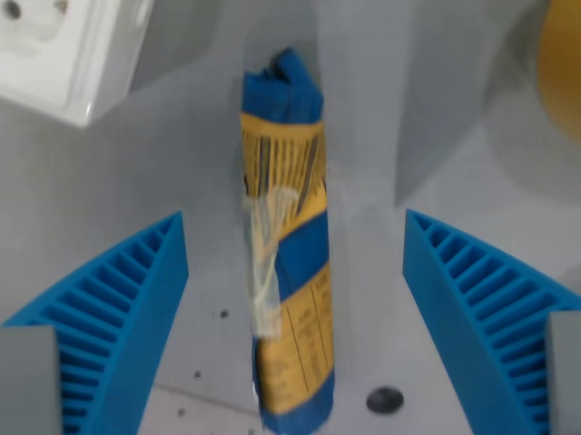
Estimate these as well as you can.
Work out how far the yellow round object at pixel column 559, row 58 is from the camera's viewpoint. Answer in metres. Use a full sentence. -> The camera sees the yellow round object at pixel column 559, row 58 at a depth of 0.183 metres.
